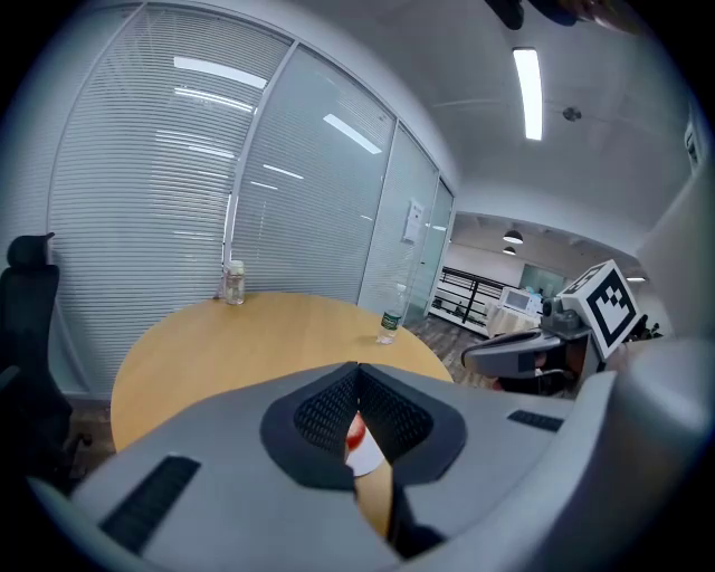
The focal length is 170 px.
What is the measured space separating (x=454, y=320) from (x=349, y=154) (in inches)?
126.73

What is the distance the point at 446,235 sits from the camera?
2.780 metres

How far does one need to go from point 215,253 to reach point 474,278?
3.651 m

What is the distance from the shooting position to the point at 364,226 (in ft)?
4.321

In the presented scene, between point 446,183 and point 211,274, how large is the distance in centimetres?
300.6

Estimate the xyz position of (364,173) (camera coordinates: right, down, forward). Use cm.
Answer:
(5.1, -84.1, 114.6)

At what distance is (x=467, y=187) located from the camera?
8.512 feet

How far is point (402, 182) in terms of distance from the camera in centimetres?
148.9

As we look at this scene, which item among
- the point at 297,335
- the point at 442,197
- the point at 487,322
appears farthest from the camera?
the point at 442,197

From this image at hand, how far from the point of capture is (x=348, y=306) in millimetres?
880

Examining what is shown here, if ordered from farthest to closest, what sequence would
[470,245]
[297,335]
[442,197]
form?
[470,245]
[442,197]
[297,335]

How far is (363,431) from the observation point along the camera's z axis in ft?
0.676

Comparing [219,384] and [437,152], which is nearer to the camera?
[219,384]

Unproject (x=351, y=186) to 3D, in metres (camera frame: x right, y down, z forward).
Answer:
(-0.047, -0.702, 1.102)

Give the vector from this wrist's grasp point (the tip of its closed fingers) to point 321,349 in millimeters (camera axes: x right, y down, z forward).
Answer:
(-121, 146, 380)

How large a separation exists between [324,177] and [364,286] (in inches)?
37.78

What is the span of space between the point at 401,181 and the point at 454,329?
257.3 cm

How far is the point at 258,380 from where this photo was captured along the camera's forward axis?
316 millimetres

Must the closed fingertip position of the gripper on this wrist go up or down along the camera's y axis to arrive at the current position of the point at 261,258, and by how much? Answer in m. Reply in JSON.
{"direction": "up", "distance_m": 0.194}

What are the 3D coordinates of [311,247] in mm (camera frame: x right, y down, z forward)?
(-301, -236, 1046)

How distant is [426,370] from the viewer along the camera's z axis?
47.5 cm

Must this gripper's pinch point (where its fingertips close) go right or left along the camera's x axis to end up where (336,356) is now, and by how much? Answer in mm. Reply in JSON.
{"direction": "left", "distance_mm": 70}

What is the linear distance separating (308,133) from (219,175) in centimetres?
55.7

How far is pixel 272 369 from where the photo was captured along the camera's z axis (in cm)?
36.1

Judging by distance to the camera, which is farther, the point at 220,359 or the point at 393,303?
the point at 393,303

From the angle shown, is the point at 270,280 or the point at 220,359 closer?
the point at 220,359

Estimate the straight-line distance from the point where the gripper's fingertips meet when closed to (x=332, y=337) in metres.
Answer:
0.484
